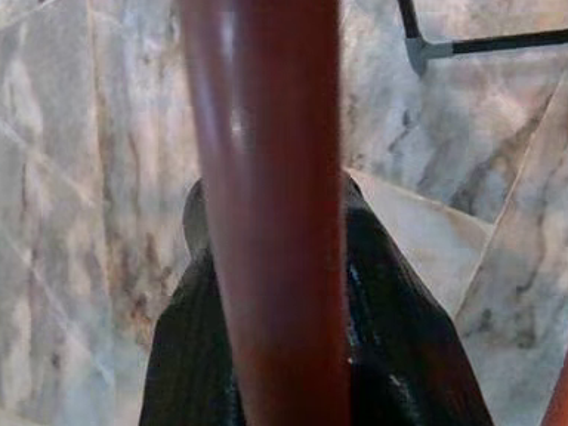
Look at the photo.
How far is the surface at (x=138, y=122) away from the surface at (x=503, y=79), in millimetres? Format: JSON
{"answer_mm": 567}

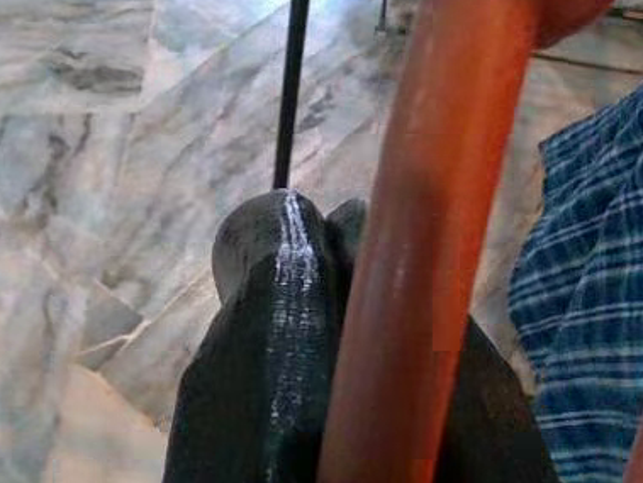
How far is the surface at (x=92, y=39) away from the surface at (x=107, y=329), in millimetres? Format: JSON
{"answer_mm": 592}

